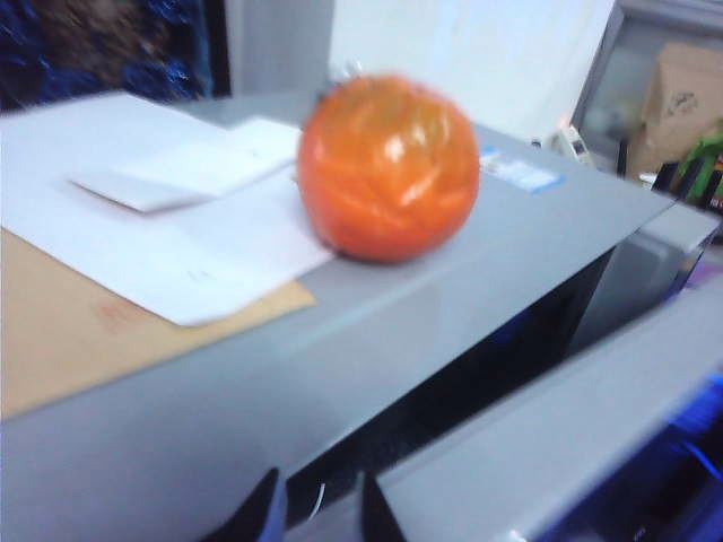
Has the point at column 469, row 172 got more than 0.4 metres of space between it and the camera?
No
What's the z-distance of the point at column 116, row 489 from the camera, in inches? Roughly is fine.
5 inches
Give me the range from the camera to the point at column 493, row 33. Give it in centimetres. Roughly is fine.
71 centimetres
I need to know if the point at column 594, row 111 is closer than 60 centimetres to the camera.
No
